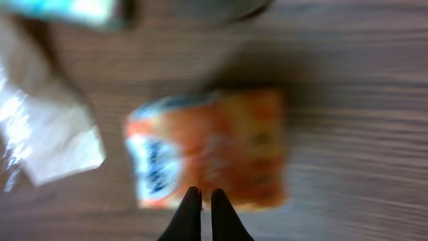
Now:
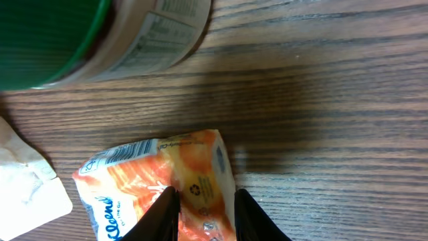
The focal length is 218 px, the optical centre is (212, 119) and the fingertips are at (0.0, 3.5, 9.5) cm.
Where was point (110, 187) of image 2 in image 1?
[161, 135]
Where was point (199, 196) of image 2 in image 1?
[256, 147]
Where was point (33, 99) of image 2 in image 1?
[83, 43]
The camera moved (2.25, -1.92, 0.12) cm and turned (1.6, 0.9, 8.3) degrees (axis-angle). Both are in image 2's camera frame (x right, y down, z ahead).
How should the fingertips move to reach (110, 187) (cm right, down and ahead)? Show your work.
Match in image 1: (161, 135)
Lens distortion: small
Corrected for the turn = (161, 135) rotated by (-1.6, -0.9, -8.3) degrees = (161, 149)
Parallax in x = 161 - 110 = 51 px
Pixels from centre = 161 - 212 = -51 px
Depth = (focal length × move right - pixels from centre × move ahead) / parallax = (218 × 2.25 - (-51) × 0.12) / 51 = (490.5 - (-6.12)) / 51 = 496.62 / 51 = 9.7 cm
Right of the camera = (x - centre x) × depth / focal length = (110 - 212) × 9.7 / 218 = -4.5 cm
Down from the camera = (y - centre y) × depth / focal length = (187 - 119) × 9.7 / 218 = 3.0 cm
Offset = (right, down, depth) - fingertips = (-4.5, 3.0, 9.7) - (0.0, 3.5, 9.5) = (-4.5, -0.5, 0.2) cm
Between the fingers? maybe
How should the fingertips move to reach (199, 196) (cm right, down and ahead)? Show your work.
Match in image 1: (256, 147)
Lens distortion: small
Corrected for the turn = (256, 147) rotated by (-1.6, -0.9, -8.3) degrees = (257, 147)
Parallax in x = 257 - 199 = 58 px
Pixels from centre = 257 - 212 = 45 px
Depth = (focal length × move right - pixels from centre × move ahead) / parallax = (218 × 2.25 - 45 × 0.12) / 58 = (490.5 - 5.4) / 58 = 485.1 / 58 = 8.4 cm
Right of the camera = (x - centre x) × depth / focal length = (199 - 212) × 8.4 / 218 = -0.5 cm
Down from the camera = (y - centre y) × depth / focal length = (196 - 119) × 8.4 / 218 = 3.0 cm
Offset = (right, down, depth) - fingertips = (-0.5, 3.0, 8.4) - (0.0, 3.5, 9.5) = (-0.5, -0.5, -1.1) cm
Between the fingers? yes
